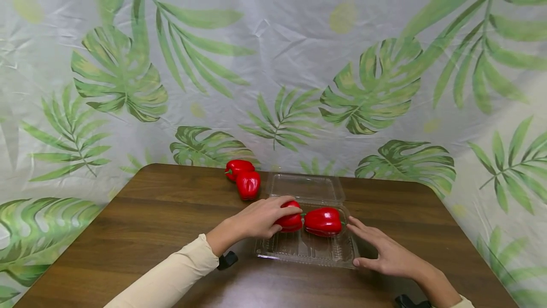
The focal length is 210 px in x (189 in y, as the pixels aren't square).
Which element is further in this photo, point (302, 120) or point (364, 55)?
point (302, 120)

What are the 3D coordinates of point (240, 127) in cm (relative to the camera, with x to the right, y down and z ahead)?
(-8.6, -8.9, 60.4)

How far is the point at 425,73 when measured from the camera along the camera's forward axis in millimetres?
452

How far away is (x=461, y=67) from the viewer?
434mm

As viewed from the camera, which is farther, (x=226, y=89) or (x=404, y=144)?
(x=404, y=144)

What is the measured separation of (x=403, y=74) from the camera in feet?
1.523

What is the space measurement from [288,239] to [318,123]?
1.131 feet

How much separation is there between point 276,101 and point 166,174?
1.543ft

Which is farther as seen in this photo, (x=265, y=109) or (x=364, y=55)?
(x=265, y=109)

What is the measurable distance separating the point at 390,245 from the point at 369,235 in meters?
0.047

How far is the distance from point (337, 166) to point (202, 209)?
45.0 cm

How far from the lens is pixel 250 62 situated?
1.531 feet

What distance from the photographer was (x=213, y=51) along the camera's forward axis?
18.23 inches

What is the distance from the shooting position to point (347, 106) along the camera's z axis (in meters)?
0.527

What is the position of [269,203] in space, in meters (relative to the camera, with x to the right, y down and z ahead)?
(0.001, 0.114, 0.438)

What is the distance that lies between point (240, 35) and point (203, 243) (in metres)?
0.454

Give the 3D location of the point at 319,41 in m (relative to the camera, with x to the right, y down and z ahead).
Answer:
(0.101, -0.258, 0.421)

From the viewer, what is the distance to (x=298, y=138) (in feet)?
2.021

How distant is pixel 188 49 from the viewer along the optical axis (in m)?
0.469

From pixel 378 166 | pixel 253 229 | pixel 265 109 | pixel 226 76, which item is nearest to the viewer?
pixel 253 229

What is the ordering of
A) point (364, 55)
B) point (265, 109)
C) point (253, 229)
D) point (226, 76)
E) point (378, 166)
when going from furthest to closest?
point (378, 166), point (265, 109), point (226, 76), point (364, 55), point (253, 229)

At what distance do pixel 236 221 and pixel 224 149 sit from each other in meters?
0.341

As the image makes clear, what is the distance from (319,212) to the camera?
52.9 cm
